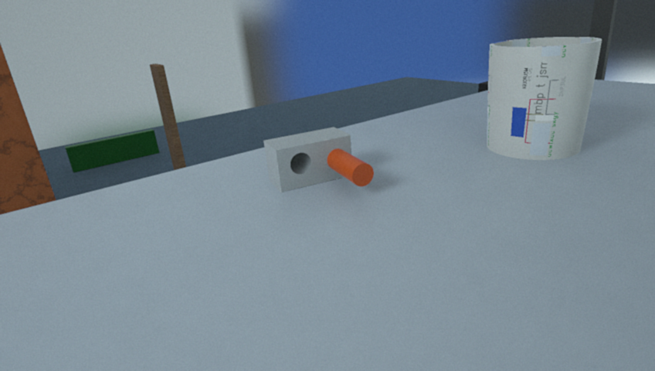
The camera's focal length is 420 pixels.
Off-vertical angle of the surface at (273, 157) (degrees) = 1 deg
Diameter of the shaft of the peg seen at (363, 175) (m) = 0.02 m
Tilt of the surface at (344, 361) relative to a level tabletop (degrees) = 0 deg
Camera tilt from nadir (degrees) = 68 deg
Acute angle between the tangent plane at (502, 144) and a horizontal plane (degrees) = 88 deg
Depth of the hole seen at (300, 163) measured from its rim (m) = 0.03 m
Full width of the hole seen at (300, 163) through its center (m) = 0.02 m
